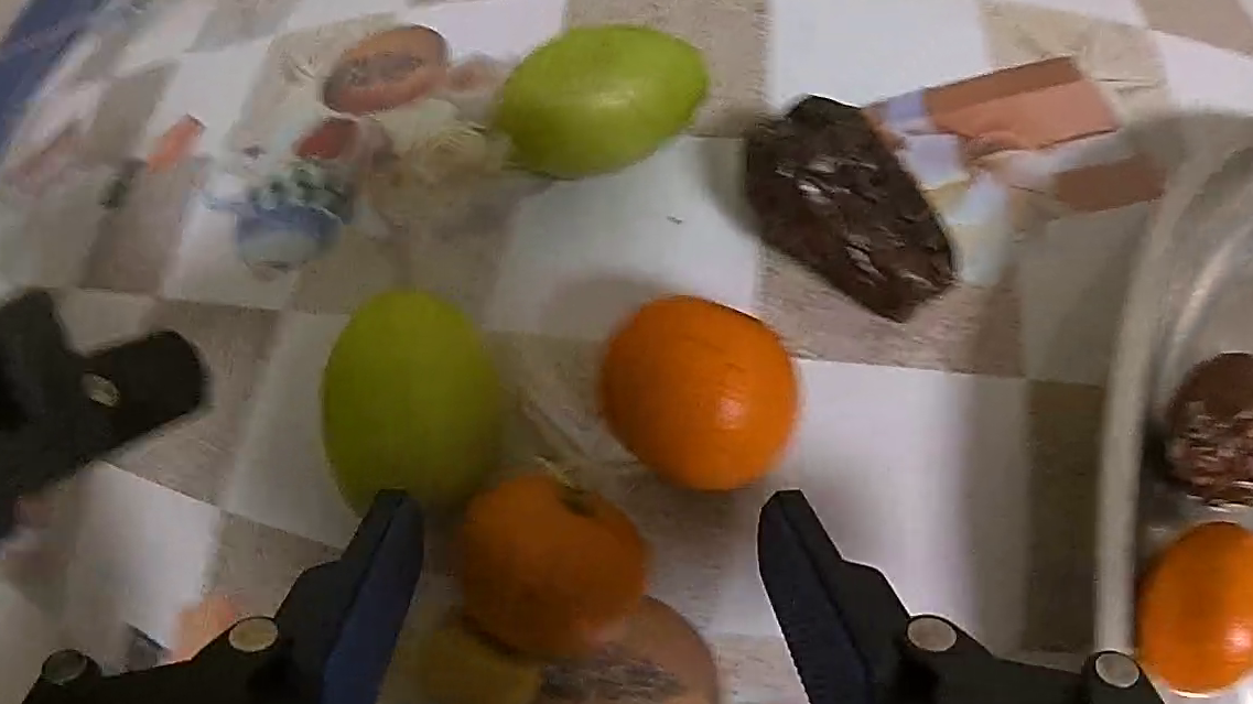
(1) How far is the small orange at [694, 380] from me, looking through this camera? Reply in plain English.
Solution: The camera is 115 millimeters from the small orange at [694, 380].
(2) Before I do anything, I need to know how wide the small orange at [694, 380] is. Reply in plain English.
Solution: Probably around 37 millimeters.
(3) How far from the camera would you say the small yellow fruit at [486, 683] is? Reply in plain English.
Solution: The depth is 114 millimeters.
